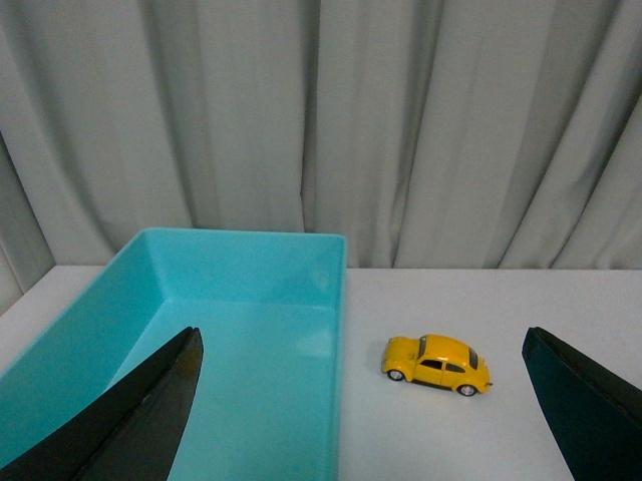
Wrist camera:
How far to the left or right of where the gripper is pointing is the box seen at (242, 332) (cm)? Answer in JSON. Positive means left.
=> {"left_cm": 9.9}
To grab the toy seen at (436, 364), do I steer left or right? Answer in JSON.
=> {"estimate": "right"}
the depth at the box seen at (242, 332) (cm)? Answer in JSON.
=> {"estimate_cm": 46.2}
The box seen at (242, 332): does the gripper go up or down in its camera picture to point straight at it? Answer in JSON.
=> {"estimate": "down"}
